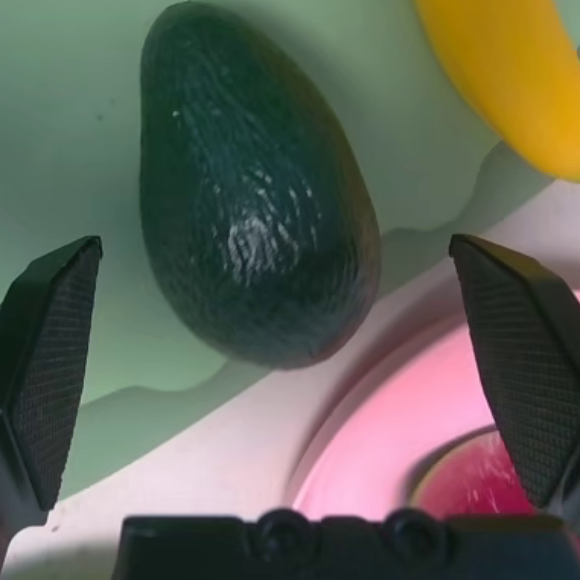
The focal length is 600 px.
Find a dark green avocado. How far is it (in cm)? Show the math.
Pixel: (261, 224)
Endpoints: (260, 34), (260, 363)
Size in the image = 363 - 34 = 329 px
Actual size ≈ 8.2 cm
Distance = focal length * actual size / size in the image = 600 * 8.2 / 329 = 15.0 cm
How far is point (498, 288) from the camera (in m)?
0.106
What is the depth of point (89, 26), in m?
0.151
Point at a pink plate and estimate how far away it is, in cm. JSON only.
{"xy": [396, 417], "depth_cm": 21.2}
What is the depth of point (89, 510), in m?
0.189
